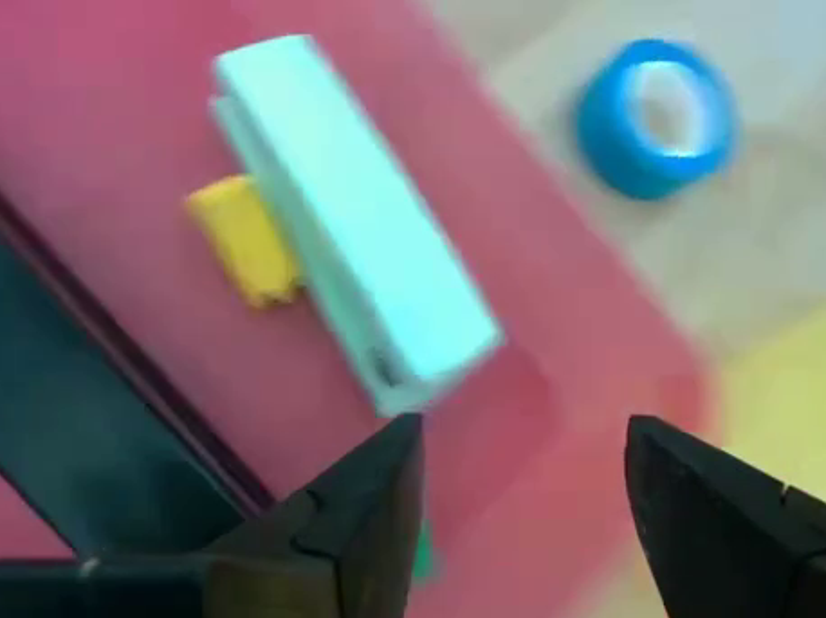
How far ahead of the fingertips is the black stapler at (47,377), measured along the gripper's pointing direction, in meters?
Roughly 0.016m.
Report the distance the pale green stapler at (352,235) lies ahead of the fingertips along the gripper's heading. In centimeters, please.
Roughly 5.8cm.
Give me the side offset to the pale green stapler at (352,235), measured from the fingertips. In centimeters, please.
Left by 4.1cm.
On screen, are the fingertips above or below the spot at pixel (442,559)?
Above.
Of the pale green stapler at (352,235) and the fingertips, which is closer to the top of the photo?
The pale green stapler at (352,235).
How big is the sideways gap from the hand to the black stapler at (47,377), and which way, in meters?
Left by 0.099m.
